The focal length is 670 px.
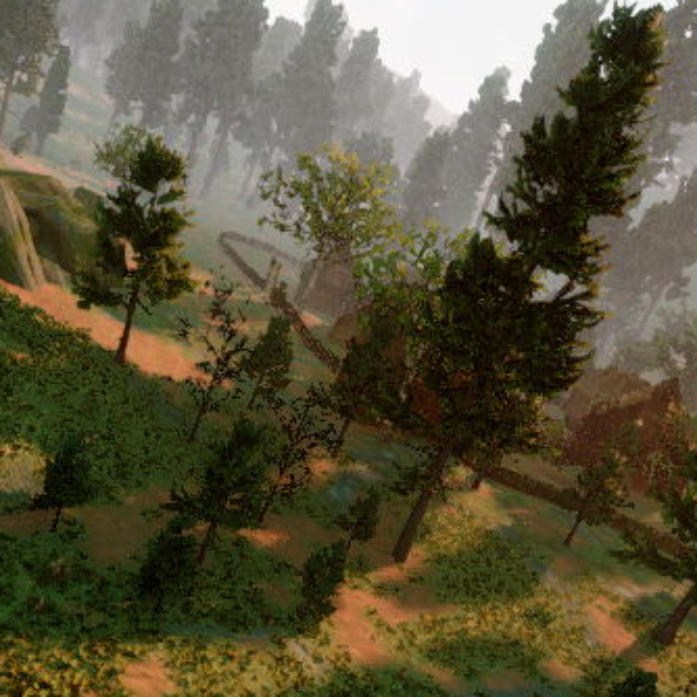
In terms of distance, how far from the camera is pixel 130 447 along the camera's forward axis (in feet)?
96.1

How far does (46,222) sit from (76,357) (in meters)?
16.8

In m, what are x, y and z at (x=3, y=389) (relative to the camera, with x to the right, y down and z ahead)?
(-14.43, 1.75, 26.54)

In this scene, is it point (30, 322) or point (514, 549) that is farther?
point (514, 549)

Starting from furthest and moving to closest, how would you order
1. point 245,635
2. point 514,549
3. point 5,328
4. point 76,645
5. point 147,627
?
point 514,549 > point 5,328 > point 245,635 > point 147,627 > point 76,645

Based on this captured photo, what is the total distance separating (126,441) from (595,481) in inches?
1010

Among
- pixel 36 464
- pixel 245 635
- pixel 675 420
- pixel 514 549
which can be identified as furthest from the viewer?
pixel 675 420

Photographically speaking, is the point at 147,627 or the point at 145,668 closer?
the point at 145,668

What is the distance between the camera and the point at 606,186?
2562 centimetres

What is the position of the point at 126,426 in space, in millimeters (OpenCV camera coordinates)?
(-10561, 3775, 30427)

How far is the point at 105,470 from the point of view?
26582 mm

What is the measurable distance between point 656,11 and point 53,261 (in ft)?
121

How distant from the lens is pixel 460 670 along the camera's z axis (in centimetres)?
2624

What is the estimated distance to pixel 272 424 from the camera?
40084 mm

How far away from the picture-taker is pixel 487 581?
33.3 metres

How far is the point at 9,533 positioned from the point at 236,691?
30.2ft

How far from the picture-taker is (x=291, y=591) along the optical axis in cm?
2621

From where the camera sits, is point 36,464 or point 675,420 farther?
point 675,420

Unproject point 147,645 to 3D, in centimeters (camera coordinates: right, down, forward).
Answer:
(-568, 838, 1761)

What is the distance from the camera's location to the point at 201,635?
19.2m

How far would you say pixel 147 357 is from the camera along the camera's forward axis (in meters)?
40.4

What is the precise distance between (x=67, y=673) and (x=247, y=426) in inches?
407

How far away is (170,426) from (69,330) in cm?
785
